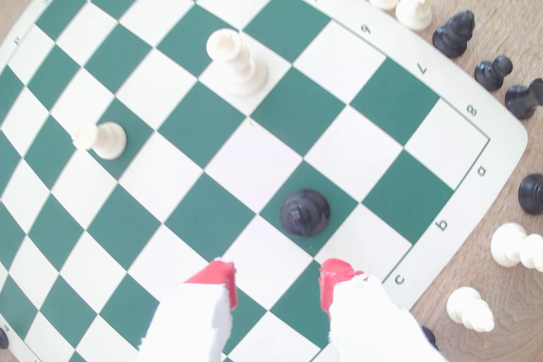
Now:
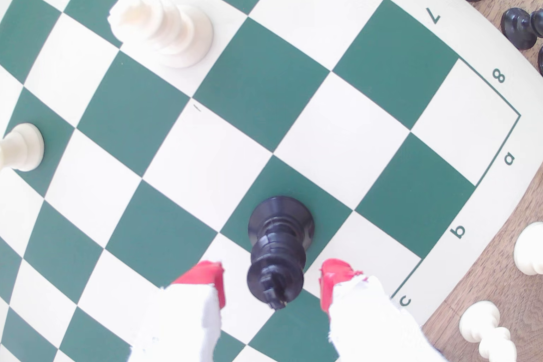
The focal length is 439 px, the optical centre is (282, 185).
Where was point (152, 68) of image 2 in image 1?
[221, 93]
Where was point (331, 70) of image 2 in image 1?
[348, 104]
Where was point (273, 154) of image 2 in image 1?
[303, 159]
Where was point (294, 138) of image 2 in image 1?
[320, 149]
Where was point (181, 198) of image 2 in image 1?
[232, 187]
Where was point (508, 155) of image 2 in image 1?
[480, 168]
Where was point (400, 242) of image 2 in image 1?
[395, 231]
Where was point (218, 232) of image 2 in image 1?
[257, 214]
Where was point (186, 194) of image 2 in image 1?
[236, 185]
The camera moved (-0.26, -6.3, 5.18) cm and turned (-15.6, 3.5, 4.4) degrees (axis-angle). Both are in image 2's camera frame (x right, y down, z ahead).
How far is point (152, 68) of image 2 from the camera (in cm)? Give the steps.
In image 1: (221, 93)
Lens distortion: too large to triangulate
Depth ≈ 15.9 cm
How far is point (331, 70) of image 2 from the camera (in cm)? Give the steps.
In image 1: (348, 104)
Lens distortion: small
Corrected for the turn = (348, 104) rotated by (15.6, -3.5, -4.4) degrees = (314, -33)
Parallax in y = -33 - 70 = -103 px
Pixels from centre = -33 - 185 = -218 px
Depth = (focal length × move down - pixels from centre × move ahead) / parallax = (439 × (-6.3) - (-218) × 5.18) / (-103) = (-2765.7 - (-1129.24)) / (-103) = -1636.46 / (-103) = 15.9 cm
